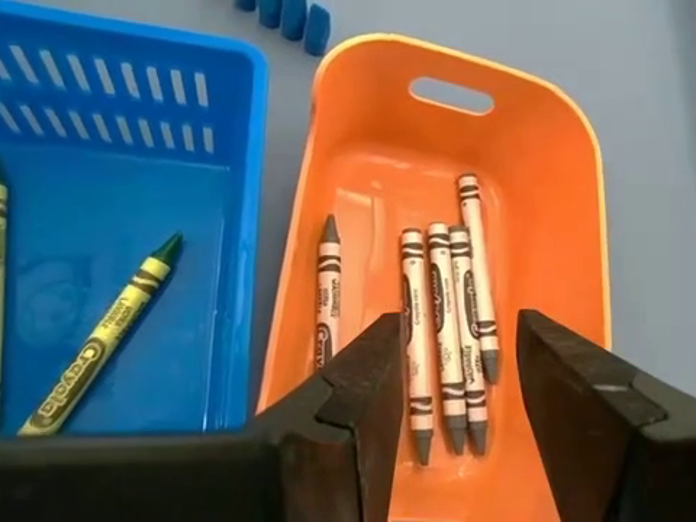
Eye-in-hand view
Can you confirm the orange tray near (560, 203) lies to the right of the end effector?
yes
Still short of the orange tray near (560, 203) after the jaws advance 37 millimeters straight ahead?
yes
